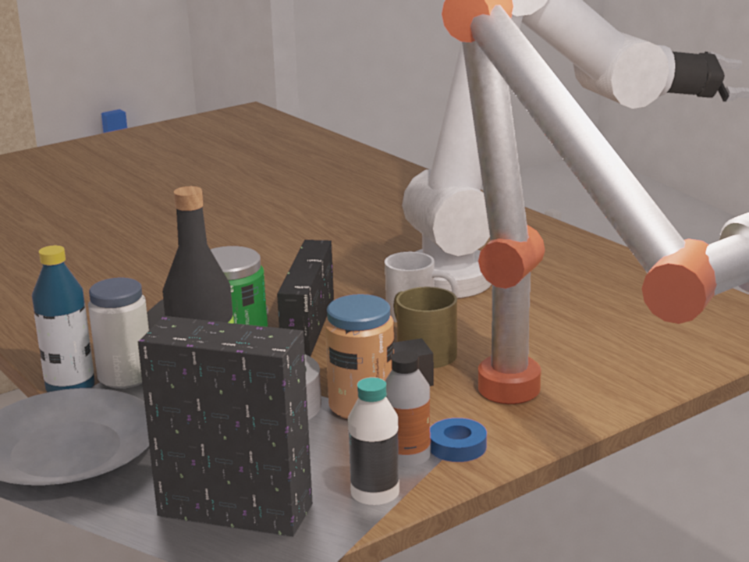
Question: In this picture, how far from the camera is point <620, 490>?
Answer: About 299 centimeters.

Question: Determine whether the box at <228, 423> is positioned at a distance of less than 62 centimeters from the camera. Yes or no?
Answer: no

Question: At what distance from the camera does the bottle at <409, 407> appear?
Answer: I'd estimate 138 centimeters.

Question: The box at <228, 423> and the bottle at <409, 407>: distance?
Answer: Approximately 22 centimeters.

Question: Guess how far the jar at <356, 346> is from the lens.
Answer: The camera is 146 centimeters from the jar at <356, 346>.

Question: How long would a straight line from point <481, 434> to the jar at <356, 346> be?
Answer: About 17 centimeters, straight-line.

